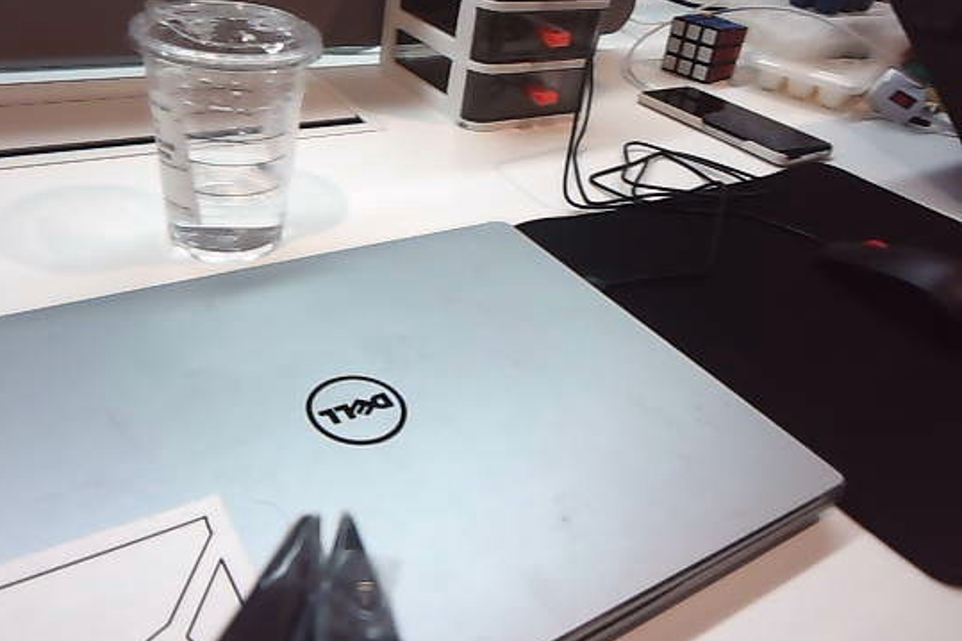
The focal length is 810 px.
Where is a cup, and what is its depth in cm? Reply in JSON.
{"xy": [227, 131], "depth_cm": 40.0}
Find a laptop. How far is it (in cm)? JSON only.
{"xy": [356, 416], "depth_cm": 31.7}
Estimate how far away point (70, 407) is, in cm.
30.1
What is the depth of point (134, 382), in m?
0.318
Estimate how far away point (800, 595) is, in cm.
29.2
